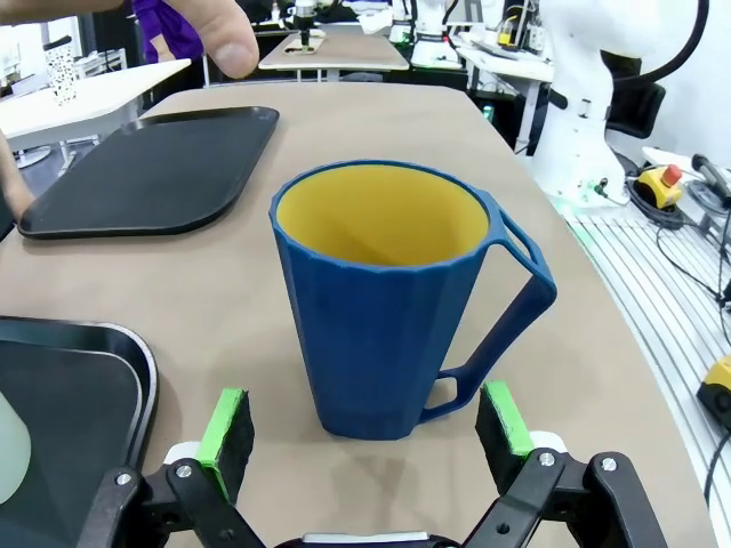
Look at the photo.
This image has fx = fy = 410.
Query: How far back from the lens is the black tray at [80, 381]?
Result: 20.6 cm
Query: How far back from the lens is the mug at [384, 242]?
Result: 18.8 cm
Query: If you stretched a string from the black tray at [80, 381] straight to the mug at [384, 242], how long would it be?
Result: 20.1 cm
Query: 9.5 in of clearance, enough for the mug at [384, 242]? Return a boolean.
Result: true
